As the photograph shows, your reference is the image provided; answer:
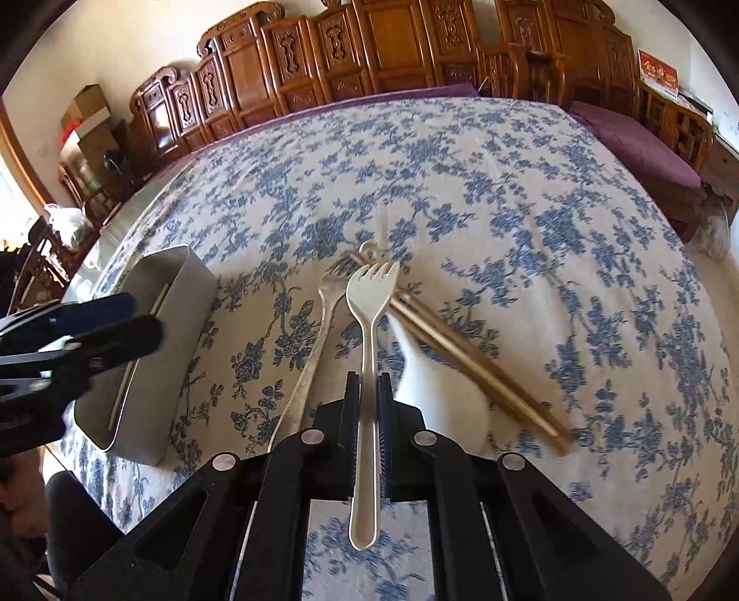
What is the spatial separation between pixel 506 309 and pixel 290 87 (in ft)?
4.455

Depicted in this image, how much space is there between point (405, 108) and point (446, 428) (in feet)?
1.848

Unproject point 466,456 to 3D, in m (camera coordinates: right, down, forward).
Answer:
(0.028, 0.041, 0.070)

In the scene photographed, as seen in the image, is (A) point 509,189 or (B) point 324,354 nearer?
(B) point 324,354

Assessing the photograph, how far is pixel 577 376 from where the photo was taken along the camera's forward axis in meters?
0.145

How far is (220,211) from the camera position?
1.200 ft

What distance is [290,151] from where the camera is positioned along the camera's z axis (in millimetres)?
431

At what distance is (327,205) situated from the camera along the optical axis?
300 mm

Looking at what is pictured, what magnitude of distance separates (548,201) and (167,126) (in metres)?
1.935

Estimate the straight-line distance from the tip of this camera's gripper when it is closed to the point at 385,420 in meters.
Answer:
0.040

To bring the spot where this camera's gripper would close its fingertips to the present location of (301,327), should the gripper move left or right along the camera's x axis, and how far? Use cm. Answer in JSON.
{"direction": "left", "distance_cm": 5.2}

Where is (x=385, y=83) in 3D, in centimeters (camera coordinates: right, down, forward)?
(7.5, -95.4, 90.5)

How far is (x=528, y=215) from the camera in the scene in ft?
0.751

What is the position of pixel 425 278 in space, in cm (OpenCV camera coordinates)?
(4.4, -2.6, 21.4)

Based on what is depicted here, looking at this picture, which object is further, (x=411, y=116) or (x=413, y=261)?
(x=411, y=116)

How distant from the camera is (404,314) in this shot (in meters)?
0.195

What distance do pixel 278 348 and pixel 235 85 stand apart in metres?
1.488

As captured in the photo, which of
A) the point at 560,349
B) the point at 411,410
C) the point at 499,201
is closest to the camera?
the point at 411,410

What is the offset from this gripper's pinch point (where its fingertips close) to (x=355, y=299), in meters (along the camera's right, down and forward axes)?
(-0.007, -0.043, 0.011)

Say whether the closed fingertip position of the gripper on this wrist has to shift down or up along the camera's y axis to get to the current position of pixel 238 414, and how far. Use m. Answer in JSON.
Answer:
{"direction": "down", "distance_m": 0.038}

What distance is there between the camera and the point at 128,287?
243 mm

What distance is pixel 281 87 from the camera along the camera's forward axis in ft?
3.155

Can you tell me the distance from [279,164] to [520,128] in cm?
40.3

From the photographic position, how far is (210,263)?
0.295m

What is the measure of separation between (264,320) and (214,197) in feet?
1.056

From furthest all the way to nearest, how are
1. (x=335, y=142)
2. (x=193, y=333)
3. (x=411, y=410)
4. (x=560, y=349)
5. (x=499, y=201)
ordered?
(x=335, y=142)
(x=499, y=201)
(x=193, y=333)
(x=560, y=349)
(x=411, y=410)

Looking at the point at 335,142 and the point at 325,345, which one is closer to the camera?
the point at 325,345
